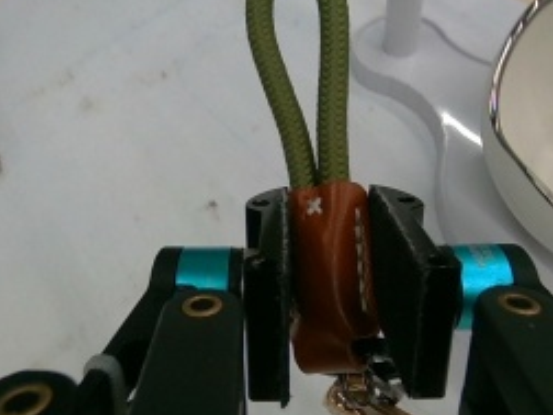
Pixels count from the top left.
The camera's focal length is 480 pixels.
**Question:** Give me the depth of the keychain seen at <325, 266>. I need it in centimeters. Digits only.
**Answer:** 9.4

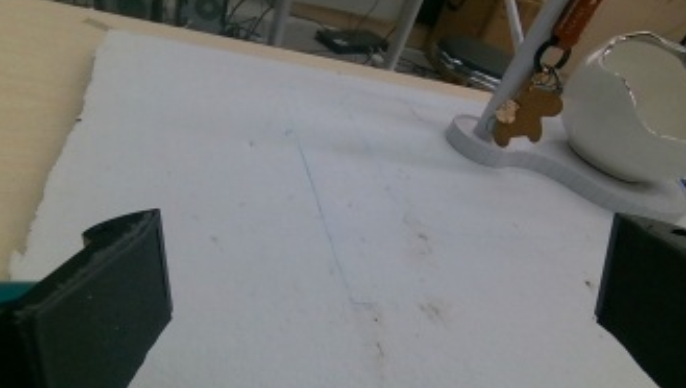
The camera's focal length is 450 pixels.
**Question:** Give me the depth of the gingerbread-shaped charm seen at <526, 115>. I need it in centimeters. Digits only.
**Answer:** 34.9

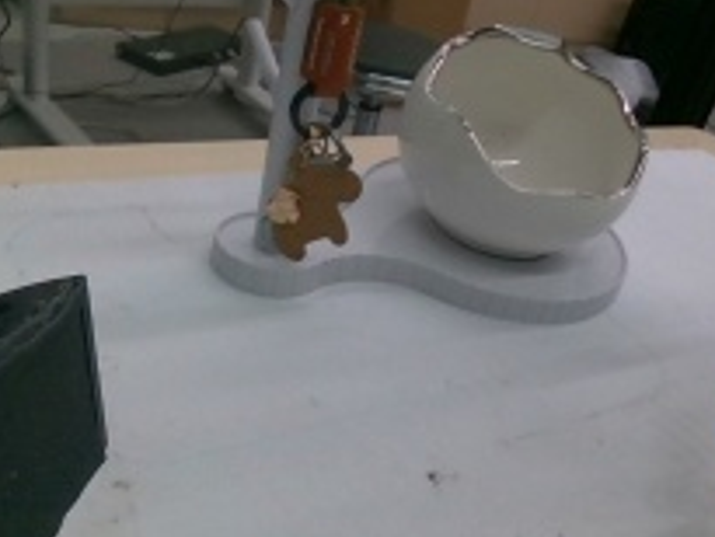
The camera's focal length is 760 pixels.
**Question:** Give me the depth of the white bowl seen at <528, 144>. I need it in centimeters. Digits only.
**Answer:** 46.8

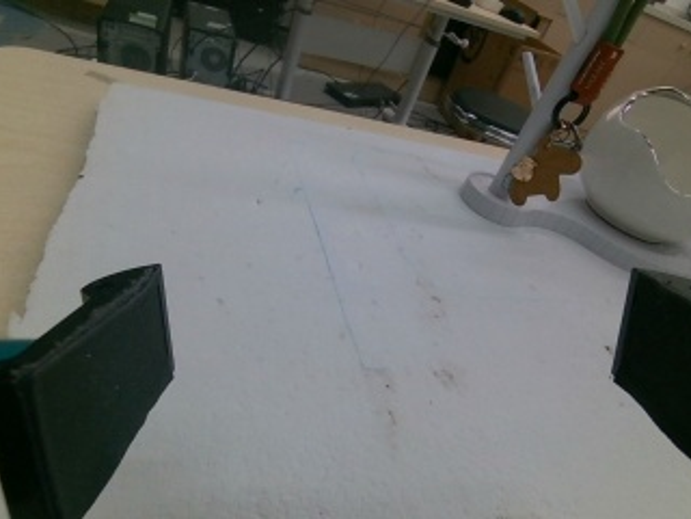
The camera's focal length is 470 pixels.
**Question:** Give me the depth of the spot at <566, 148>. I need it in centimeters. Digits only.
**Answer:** 33.2

